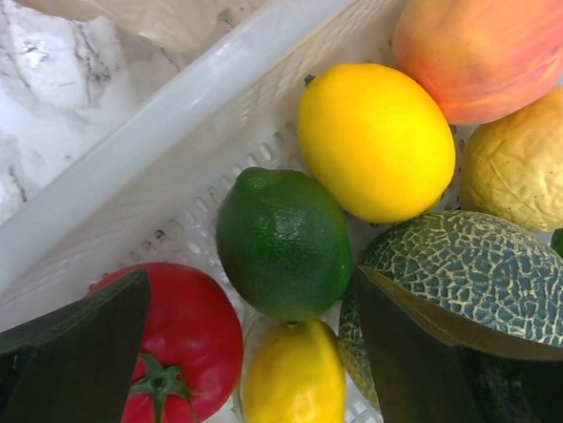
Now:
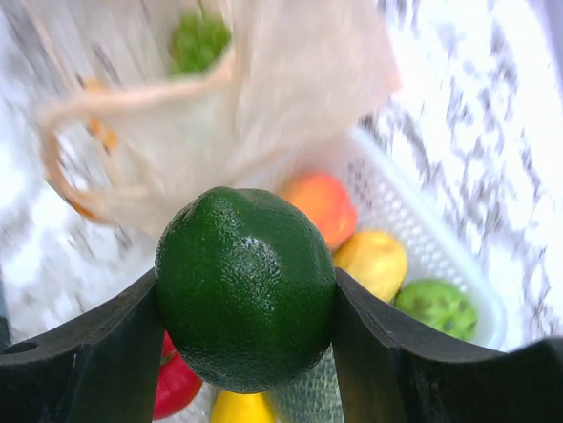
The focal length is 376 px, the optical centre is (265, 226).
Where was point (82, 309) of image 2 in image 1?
[23, 196]
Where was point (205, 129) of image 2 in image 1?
out of view
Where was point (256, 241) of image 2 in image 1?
moved
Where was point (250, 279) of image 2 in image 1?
moved
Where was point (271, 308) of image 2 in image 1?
moved
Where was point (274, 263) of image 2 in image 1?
moved
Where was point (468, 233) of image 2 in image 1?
out of view
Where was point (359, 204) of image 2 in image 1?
out of view
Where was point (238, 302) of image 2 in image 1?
moved
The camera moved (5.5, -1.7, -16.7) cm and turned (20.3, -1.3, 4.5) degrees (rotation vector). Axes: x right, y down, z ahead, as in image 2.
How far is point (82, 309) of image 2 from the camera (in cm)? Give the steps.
Same point in image 1: (23, 196)
Lens distortion: small
With the camera's turn undone = (23, 196) rotated by (-20.3, 1.3, -4.5) degrees = (28, 351)
Shift in x = 28 - 82 = -54 px
Pixels from centre = 28 - 265 = -237 px
Depth = (focal length × move right - pixels from centre × move ahead) / shift = (376 × 5.5 - (-237) × (-16.7)) / (-54) = (2068 - 3957.9) / (-54) = -1889.9 / (-54) = 35.0 cm
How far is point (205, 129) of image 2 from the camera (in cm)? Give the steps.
Same point in image 1: out of view, so can't triangulate
Estimated depth ≈ 24.2 cm
